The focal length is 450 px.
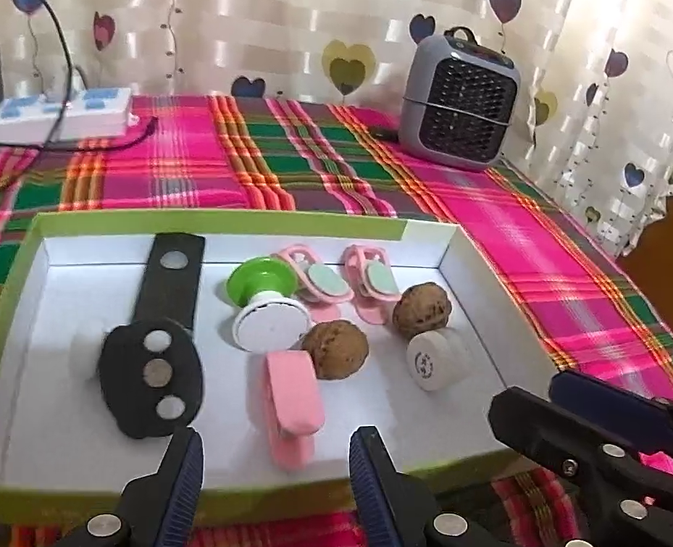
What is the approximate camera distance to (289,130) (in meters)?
0.426

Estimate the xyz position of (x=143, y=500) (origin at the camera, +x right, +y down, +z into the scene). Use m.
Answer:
(-0.038, 0.046, 0.076)

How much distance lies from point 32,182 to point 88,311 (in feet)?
0.501

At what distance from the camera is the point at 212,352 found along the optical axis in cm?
19.1

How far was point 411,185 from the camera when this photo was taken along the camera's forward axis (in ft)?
1.268

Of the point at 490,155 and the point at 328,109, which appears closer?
the point at 490,155

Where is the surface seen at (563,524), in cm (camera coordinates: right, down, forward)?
(10.9, 10.9, 16.2)

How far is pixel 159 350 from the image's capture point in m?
0.157

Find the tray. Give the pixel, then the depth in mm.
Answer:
[1, 385], 129 mm

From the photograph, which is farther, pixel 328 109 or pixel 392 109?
pixel 392 109

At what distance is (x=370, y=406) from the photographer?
190 mm

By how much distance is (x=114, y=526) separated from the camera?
0.214ft

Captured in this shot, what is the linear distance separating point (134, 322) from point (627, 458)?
17.9 centimetres

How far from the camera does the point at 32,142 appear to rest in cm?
30.7

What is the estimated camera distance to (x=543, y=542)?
6.06 inches

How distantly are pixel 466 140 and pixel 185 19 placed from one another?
0.330 metres

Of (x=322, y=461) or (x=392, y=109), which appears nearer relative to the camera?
(x=322, y=461)

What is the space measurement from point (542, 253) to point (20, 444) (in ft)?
1.261
